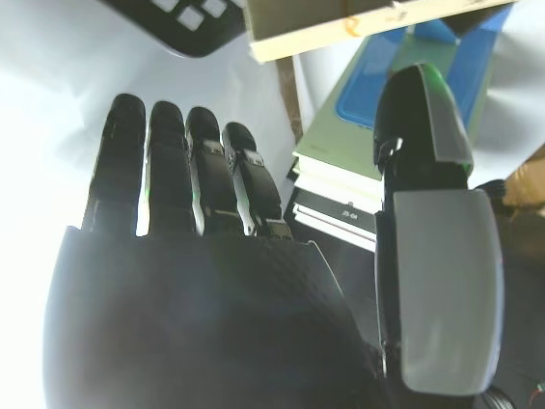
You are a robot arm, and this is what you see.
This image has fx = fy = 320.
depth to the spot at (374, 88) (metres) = 0.369
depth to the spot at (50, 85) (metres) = 0.257
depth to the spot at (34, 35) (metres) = 0.230
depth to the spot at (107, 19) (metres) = 0.271
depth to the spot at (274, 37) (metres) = 0.219
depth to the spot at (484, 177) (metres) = 0.587
